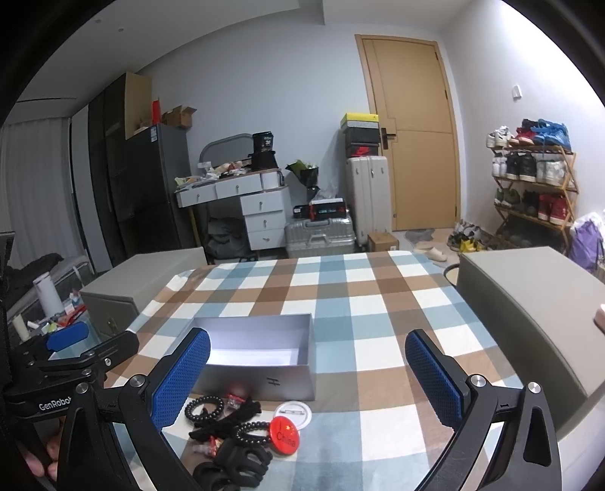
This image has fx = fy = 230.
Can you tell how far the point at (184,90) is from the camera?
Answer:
171.4 centimeters
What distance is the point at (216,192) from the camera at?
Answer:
168.7 centimeters
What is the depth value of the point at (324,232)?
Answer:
152.6 centimeters
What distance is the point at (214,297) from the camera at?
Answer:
49.8 centimeters
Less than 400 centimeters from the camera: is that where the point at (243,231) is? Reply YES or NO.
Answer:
YES
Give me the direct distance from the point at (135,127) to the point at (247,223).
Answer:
169.4 centimeters
